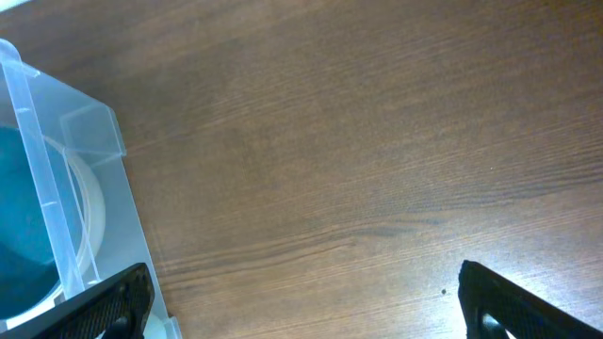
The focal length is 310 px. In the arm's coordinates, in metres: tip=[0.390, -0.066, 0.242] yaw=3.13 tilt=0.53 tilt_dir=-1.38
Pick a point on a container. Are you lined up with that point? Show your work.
Container: at (63, 122)
Going straight down, the gripper lands at: (326, 218)
Gap right in the image ≈ -0.252 m
Gap up in the image ≈ 0.095 m
Image right, in the arm's axes = (cos(yaw), sin(yaw)) = (cos(3.13), sin(3.13)) = (-1.000, 0.012)
Image up, in the arm's axes = (-sin(yaw), cos(yaw)) = (-0.012, -1.000)
Move = gap right * image right + gap up * image up = -0.252 * (-1.000, 0.012) + 0.095 * (-0.012, -1.000) = (0.251, -0.098) m
Target = tip + move = (0.390, -0.066) + (0.251, -0.098) = (0.641, -0.164) m
Length of the move = sqrt(0.251^2 + (-0.098)^2) = 0.269 m
Lined up (within 0.02 m)? 0.269 >= 0.02, so no
